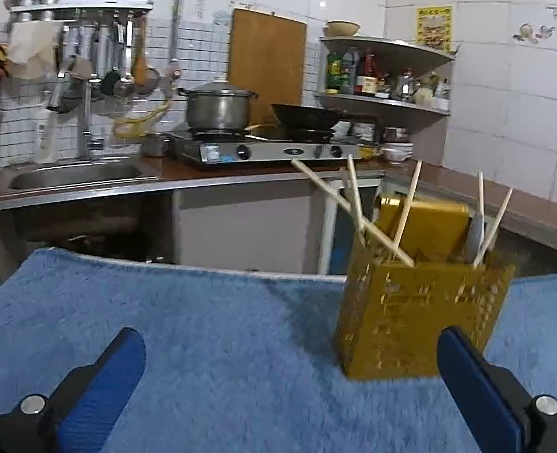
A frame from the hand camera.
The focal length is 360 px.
Find the distance between point x=338, y=2 and the camera. [centimeters] Leave out the unit.
173.3

Between point x=369, y=73 and point x=245, y=148, which is further from where the shot was taken?
point x=369, y=73

If I'm looking through this camera, how far away is point x=87, y=348 in centimeters? Leave out the unit.
31.3

From the camera, how far is point x=484, y=333 in centimeters? Leave out the unit.
30.6

which is deeper point x=340, y=211 or point x=99, y=263
point x=340, y=211

